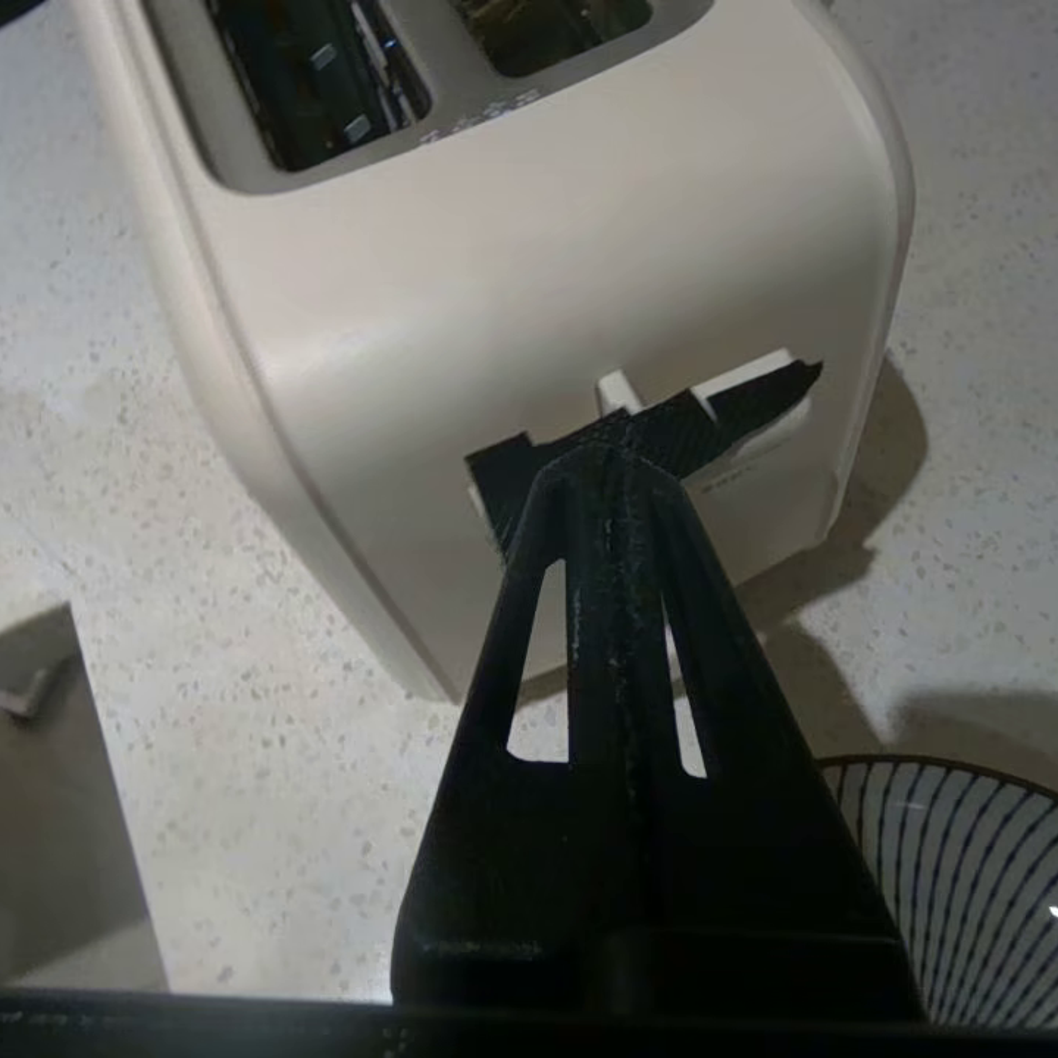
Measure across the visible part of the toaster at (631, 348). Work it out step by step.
Actual size ≈ 13.0 cm
Opposite edges: (178, 348), (883, 348)
Size in the image = 883 − 178 = 705 px
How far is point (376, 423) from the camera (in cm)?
15.1
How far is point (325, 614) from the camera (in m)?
0.31
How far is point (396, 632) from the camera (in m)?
0.21
